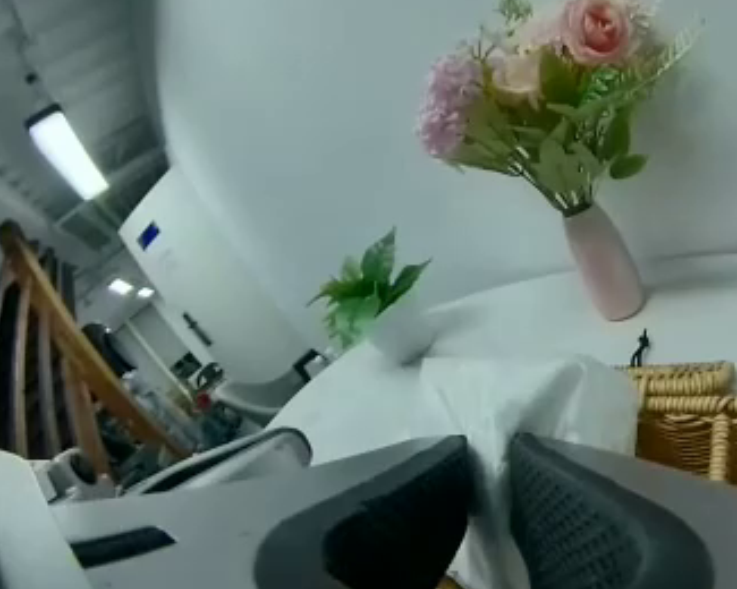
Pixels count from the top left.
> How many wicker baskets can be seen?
One basket
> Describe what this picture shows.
A gripper with dark ridged finger pads holds thin white material over a white table with a pink vase of flowers, a small potted green plant and a wicker basket, with a room and ceiling lights in the background.
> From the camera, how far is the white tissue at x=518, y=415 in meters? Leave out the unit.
0.101
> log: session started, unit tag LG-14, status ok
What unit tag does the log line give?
LG-14
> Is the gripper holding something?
Yes, the gripper has thin white material between its fingers.
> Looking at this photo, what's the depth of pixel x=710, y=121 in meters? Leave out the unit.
0.179
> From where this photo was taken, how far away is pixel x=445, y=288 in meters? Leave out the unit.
0.699
